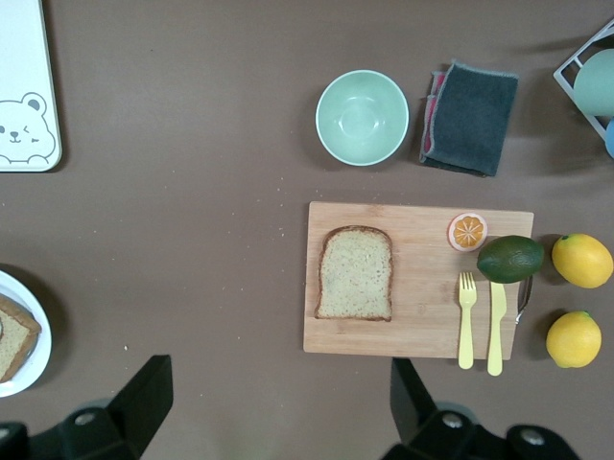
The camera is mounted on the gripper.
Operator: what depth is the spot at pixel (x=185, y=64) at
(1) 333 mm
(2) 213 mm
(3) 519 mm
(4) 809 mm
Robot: 3
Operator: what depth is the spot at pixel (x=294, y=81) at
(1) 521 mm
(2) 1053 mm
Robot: 1
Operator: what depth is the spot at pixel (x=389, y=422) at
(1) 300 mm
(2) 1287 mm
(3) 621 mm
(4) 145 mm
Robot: 3
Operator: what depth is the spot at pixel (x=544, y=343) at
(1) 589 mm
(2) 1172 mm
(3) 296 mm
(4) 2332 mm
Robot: 1
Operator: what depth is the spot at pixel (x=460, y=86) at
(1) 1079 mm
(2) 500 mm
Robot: 2
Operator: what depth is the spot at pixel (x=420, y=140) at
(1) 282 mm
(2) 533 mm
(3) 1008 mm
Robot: 2
